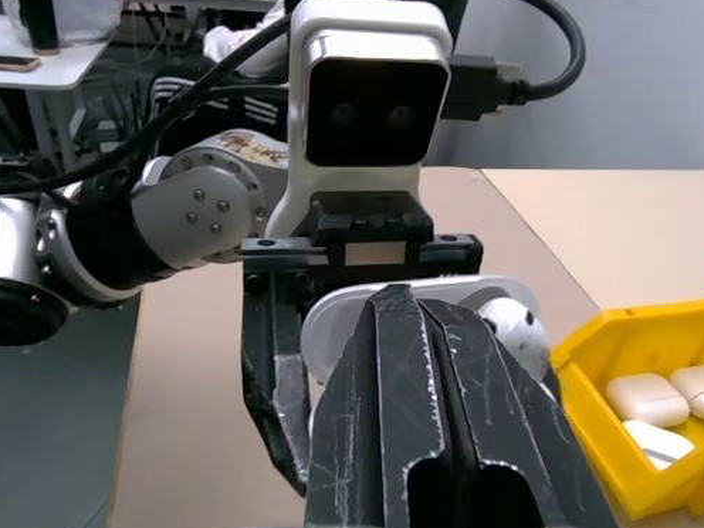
Operator: What's nearer the camera in this picture, the spot at pixel column 271, row 453 or the spot at pixel column 254, row 324? Use a full sentence.
Robot: Depth-wise, of the spot at pixel column 271, row 453 and the spot at pixel column 254, row 324, the nearer is the spot at pixel column 271, row 453.
Operator: Quick one: depth of the spot at pixel column 500, row 179? No need to be exact. Use a full sentence.
Robot: The scene depth at the spot at pixel column 500, row 179 is 28 inches.
Operator: How much distance separates the camera from the spot at pixel column 189, row 105? No need to be exact. Use a full sentence.
Robot: The camera is separated from the spot at pixel column 189, row 105 by 8 inches.
Operator: distance from camera to the spot at pixel column 345, row 280? No need to be exact. Use a full sentence.
Robot: The range from the camera to the spot at pixel column 345, row 280 is 7 inches.
Operator: Need the farther of the spot at pixel column 559, row 286 and the spot at pixel column 453, row 315 from the camera. Use a full sentence.
Robot: In this photo, of the spot at pixel column 559, row 286 and the spot at pixel column 453, row 315, the more distant one is the spot at pixel column 559, row 286.
